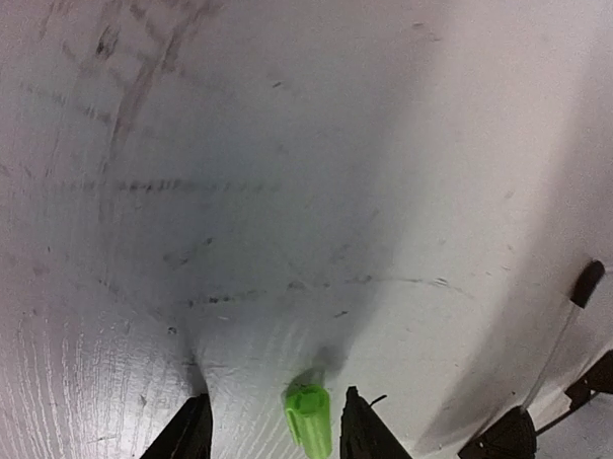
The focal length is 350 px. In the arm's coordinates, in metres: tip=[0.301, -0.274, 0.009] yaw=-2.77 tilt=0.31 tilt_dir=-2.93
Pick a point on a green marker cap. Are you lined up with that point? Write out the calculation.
Green marker cap: at (305, 404)
Going straight down, the gripper lands at: (273, 391)
Offset right in the image ≈ 0.007 m
Offset up in the image ≈ -0.003 m
Image right, in the arm's axes = (cos(yaw), sin(yaw)) = (cos(-2.77), sin(-2.77)) = (-0.932, -0.363)
Image up, in the arm's axes = (-sin(yaw), cos(yaw)) = (0.363, -0.932)
Move = offset right × image right + offset up × image up = 0.007 × (-0.932, -0.363) + (-0.003) × (0.363, -0.932) = (-0.008, 0.000) m
Target = tip + move = (0.301, -0.274) + (-0.008, 0.000) = (0.293, -0.274) m
Distance to move = √((-0.008)² + 0.000²) = 0.008 m
Lined up (within 0.02 m)? 0.008 < 0.02, so yes
